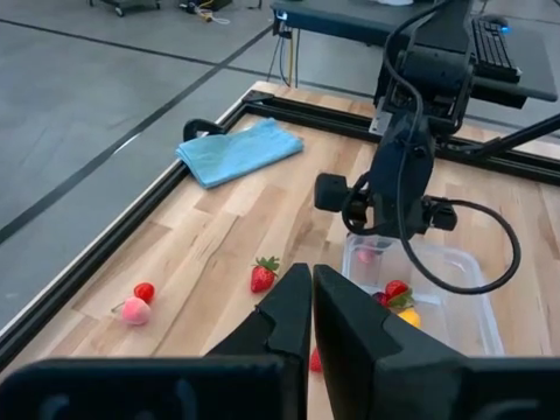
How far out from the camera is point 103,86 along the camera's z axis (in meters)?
2.62

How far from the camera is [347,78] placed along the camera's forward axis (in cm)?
275.1

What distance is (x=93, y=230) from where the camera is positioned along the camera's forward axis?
1657 mm

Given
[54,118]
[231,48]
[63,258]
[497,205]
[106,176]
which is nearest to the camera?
[497,205]

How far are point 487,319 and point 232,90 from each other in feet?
8.24

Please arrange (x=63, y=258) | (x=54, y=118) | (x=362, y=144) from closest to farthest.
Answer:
(x=362, y=144), (x=63, y=258), (x=54, y=118)

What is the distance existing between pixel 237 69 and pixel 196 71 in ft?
1.02

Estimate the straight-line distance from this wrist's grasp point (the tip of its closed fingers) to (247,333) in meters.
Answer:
0.05

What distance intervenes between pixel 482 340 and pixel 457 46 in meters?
0.32

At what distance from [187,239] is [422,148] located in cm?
32.2

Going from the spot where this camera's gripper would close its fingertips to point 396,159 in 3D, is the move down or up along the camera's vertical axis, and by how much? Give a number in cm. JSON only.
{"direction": "up", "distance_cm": 6.6}

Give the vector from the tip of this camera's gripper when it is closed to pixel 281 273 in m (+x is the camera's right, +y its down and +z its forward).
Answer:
(-0.007, 0.061, 0.370)

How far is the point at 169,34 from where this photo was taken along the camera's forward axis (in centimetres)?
339.8

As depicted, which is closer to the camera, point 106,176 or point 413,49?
point 413,49

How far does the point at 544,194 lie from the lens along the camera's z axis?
0.63 m

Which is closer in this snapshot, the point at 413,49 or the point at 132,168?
the point at 413,49

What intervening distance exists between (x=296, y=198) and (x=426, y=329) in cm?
26.3

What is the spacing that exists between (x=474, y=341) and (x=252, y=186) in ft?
1.22

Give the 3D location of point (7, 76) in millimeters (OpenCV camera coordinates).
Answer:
(-1933, -948, 2645)

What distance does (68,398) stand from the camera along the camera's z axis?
0.118ft

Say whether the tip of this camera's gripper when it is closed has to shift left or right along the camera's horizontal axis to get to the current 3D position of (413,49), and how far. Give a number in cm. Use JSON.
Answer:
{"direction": "right", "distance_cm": 10.8}

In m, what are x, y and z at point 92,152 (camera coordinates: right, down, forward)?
(-1.033, -0.318, 2.068)

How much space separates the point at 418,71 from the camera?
333 mm

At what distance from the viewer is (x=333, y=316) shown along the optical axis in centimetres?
8.0

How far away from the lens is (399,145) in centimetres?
34.1

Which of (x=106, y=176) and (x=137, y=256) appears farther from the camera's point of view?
(x=106, y=176)

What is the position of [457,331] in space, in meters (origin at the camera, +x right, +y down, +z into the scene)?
(0.203, 0.139, 0.429)
